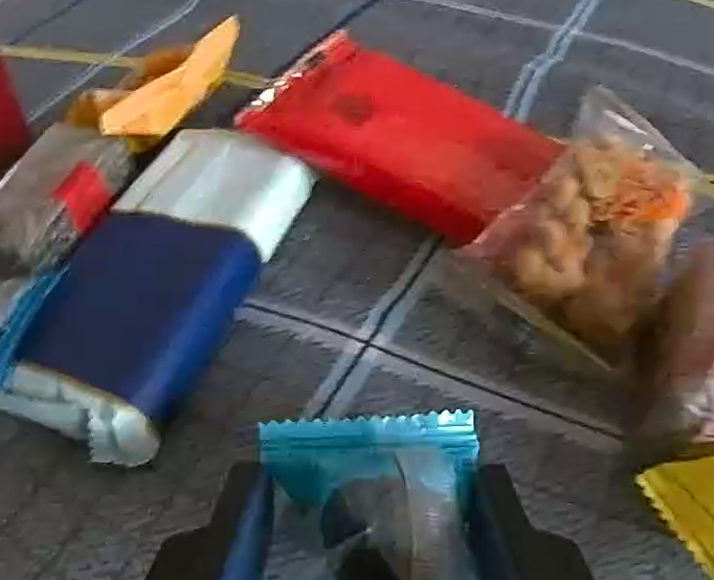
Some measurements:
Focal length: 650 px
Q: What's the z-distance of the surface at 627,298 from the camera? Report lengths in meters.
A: 0.15 m
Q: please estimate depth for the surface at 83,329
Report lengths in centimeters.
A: 16 cm
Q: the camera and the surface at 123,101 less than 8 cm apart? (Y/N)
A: N
